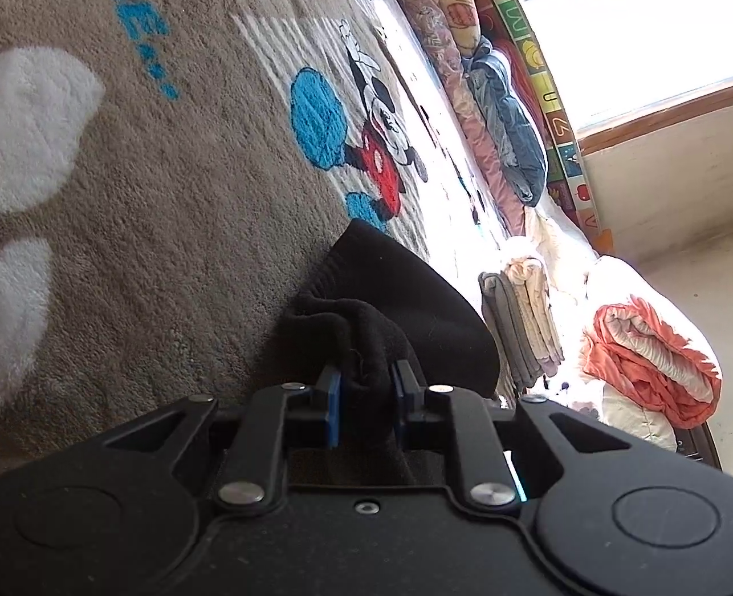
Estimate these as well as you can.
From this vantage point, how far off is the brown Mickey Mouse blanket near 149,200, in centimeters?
15.4 cm
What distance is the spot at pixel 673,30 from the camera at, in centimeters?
133.4 cm
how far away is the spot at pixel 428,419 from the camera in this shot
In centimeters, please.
10.2 cm
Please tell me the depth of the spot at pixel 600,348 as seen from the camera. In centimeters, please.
113.8 cm
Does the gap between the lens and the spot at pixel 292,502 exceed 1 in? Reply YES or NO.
YES
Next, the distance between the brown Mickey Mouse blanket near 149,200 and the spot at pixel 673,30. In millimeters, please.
2323 mm
